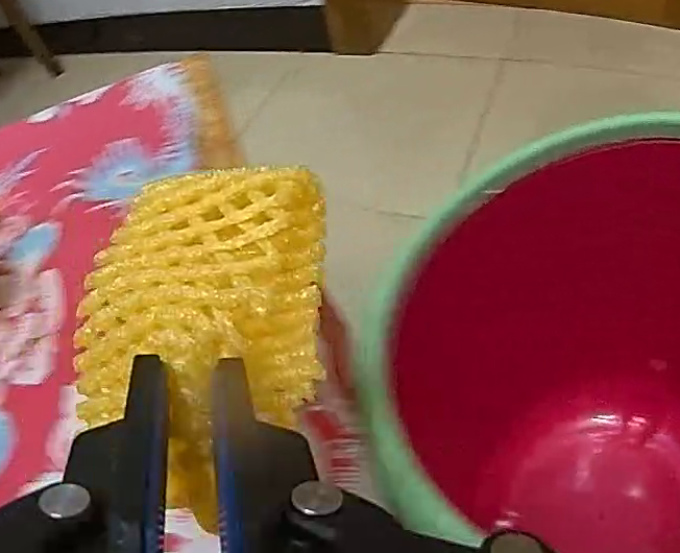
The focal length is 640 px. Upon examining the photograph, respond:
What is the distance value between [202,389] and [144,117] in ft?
1.02

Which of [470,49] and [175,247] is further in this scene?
[470,49]

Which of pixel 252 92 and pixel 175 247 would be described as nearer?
pixel 175 247

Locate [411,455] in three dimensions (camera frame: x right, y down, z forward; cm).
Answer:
(2.9, 6.7, 23.5)

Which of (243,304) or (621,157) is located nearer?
(243,304)

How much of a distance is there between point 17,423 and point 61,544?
0.21 m

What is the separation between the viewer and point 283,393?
135 mm

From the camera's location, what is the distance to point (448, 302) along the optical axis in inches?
13.36

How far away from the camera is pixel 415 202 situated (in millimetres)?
1104

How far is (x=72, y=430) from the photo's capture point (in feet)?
0.79

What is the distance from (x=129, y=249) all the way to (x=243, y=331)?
4.0cm

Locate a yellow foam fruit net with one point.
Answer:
[210, 298]

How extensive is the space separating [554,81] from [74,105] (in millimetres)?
1064

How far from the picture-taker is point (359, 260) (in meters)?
1.04

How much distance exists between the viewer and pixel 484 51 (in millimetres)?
1347

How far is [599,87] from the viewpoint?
1197 millimetres

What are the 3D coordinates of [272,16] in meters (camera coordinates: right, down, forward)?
(-0.146, -0.628, 1.464)

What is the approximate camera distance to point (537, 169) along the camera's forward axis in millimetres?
334
